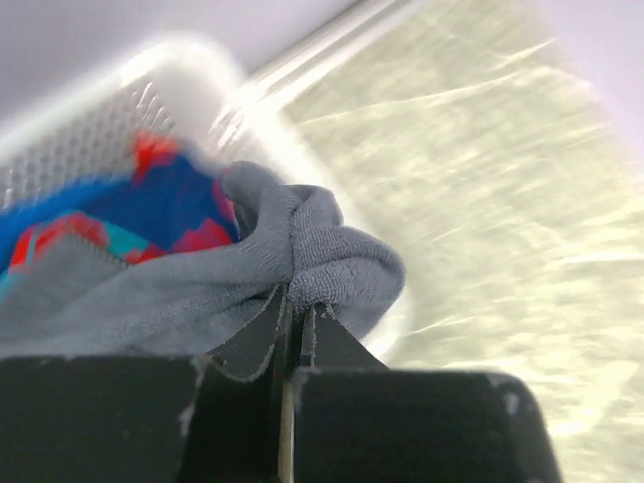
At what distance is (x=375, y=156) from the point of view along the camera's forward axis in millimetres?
390

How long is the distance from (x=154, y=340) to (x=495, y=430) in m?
0.168

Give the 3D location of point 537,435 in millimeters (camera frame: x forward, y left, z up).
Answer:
(31, -17, -15)

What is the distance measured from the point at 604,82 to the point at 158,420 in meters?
0.579

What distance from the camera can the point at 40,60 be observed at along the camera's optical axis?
20.6 centimetres

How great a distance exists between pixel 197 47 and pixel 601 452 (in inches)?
21.69

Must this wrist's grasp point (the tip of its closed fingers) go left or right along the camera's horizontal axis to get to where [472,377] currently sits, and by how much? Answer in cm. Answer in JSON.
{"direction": "right", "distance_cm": 1.9}

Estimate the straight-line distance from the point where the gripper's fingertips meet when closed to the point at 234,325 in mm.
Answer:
32

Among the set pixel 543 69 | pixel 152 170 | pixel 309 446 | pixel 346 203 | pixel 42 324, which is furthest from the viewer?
pixel 543 69

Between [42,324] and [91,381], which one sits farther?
[42,324]

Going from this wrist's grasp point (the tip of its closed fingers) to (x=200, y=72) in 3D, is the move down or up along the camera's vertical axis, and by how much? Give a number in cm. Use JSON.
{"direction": "up", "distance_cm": 12.4}

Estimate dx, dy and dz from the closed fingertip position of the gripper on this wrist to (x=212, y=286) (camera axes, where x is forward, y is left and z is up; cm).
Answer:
(0.4, 3.6, 0.1)

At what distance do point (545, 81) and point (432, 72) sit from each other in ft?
0.466

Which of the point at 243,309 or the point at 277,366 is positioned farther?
the point at 243,309

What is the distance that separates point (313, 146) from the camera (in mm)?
377

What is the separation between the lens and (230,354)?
0.080 meters

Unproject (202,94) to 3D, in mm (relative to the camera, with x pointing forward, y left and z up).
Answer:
(256, 77, 98)

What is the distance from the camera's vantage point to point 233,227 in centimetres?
28.3

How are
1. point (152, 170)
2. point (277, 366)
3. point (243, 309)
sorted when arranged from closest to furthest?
1. point (277, 366)
2. point (243, 309)
3. point (152, 170)

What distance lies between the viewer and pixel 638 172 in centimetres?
46.2

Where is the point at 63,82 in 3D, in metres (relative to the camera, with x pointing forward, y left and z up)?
(0.227, 0.150, 0.095)

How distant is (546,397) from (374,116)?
1.142 ft

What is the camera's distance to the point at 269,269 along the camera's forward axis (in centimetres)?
13.9

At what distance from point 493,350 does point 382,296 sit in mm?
325

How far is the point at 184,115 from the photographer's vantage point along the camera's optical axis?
277 millimetres

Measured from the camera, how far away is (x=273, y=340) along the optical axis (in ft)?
0.293

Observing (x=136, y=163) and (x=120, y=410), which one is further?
(x=136, y=163)
